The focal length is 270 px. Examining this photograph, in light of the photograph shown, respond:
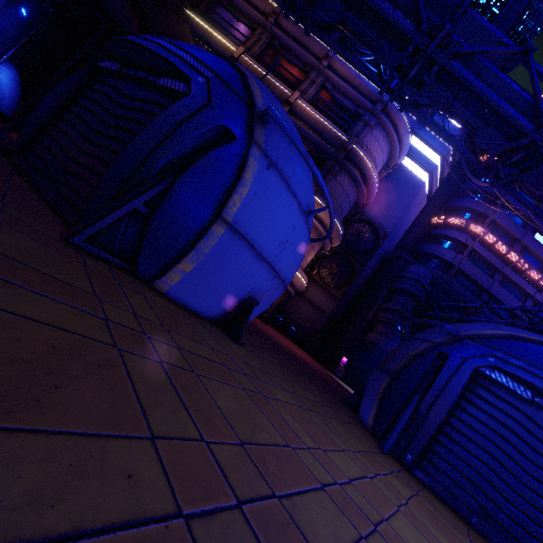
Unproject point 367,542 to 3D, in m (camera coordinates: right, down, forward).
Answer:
(0.77, 2.17, 2.18)

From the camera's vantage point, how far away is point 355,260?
2683 centimetres

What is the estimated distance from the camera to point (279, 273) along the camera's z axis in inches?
243

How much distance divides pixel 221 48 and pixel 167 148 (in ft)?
65.1

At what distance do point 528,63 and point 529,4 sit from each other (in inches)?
3792

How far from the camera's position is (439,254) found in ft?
107

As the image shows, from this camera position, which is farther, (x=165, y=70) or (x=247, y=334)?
(x=247, y=334)

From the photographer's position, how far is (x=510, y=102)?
898 centimetres

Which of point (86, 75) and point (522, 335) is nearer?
point (86, 75)

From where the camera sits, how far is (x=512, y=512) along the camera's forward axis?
577 centimetres

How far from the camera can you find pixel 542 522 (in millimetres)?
5582

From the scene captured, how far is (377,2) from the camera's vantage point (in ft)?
28.5

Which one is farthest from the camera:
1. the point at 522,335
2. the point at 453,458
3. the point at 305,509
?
the point at 522,335

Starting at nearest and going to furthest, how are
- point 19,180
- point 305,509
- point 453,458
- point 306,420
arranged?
point 305,509, point 306,420, point 19,180, point 453,458

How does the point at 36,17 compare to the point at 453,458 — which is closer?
the point at 453,458

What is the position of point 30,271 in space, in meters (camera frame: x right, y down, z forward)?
(-2.00, 0.00, 2.26)

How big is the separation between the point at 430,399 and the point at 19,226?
28.3 feet

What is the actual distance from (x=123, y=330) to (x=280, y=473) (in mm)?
1823

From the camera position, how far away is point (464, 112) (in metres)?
9.81

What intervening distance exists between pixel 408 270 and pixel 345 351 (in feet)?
31.3

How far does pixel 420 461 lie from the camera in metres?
6.55

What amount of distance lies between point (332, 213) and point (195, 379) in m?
5.07

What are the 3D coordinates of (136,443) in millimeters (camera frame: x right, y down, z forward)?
(-708, 899, 1420)
